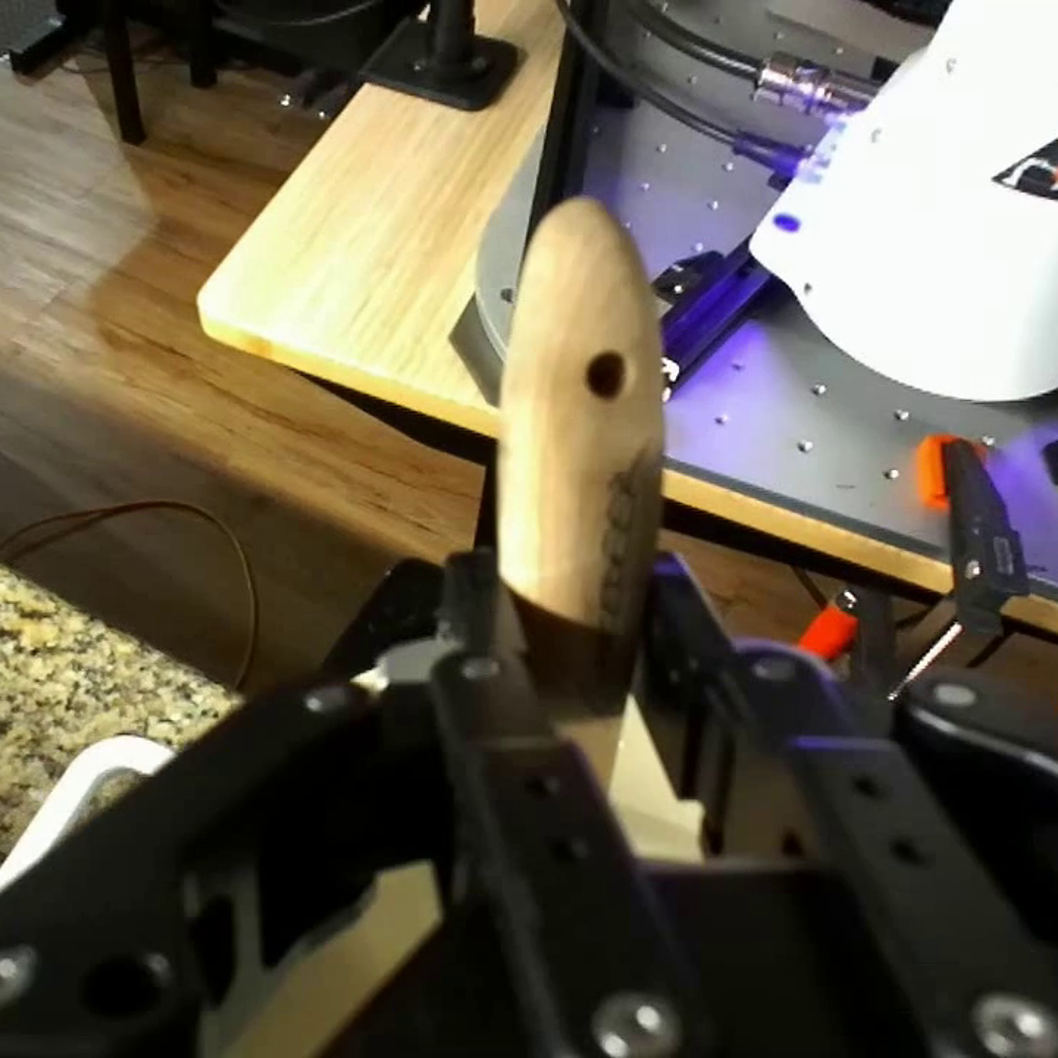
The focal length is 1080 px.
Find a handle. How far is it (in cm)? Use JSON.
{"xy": [581, 443], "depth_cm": 14.2}
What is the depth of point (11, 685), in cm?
46.5
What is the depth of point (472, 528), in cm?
158.3
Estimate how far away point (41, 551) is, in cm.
153.2
